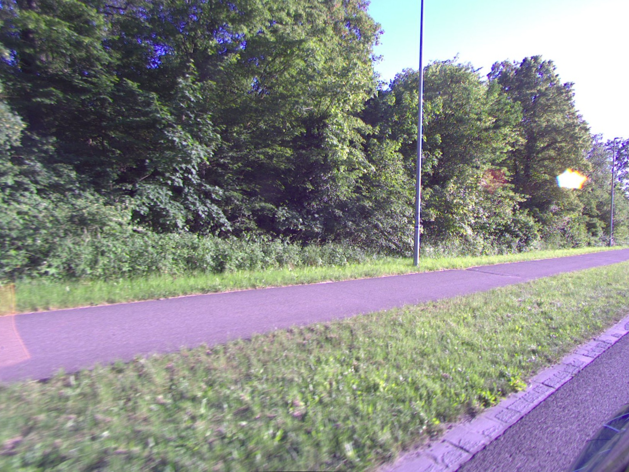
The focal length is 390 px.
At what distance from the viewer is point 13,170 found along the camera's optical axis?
27.8ft

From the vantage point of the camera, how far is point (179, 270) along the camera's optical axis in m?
8.94

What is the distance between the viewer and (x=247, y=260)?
1017 centimetres

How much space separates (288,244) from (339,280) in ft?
7.03

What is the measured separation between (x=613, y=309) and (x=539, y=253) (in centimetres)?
1584

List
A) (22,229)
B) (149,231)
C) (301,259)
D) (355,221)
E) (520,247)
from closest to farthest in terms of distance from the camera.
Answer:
(22,229) → (149,231) → (301,259) → (355,221) → (520,247)

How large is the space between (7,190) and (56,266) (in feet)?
5.78

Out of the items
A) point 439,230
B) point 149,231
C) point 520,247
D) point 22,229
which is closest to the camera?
point 22,229

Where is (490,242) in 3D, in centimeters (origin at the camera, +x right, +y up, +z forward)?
(951, -32, 2146)

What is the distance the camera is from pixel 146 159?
400 inches

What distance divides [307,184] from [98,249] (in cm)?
653

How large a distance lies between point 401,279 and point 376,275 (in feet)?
2.45

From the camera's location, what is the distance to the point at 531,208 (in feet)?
94.2

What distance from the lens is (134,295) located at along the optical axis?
6.96 m

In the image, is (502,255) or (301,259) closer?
(301,259)

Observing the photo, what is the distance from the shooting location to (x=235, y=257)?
9.73 meters

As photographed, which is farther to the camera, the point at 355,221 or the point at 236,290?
the point at 355,221

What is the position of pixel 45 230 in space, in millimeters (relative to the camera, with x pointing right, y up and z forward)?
(-5091, 93, 7215)

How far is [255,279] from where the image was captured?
8955mm

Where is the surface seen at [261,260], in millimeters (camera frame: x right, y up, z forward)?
(-1492, -670, 10799)

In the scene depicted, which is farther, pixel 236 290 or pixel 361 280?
pixel 361 280

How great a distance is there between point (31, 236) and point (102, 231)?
49.8 inches

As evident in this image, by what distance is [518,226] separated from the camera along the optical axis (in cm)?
2268
